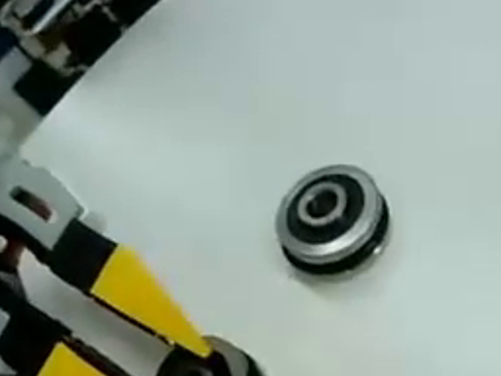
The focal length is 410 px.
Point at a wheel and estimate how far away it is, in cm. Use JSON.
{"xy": [333, 216], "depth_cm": 14.2}
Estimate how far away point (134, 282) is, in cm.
13.8
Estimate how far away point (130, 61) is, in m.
0.46
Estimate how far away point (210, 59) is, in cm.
33.3
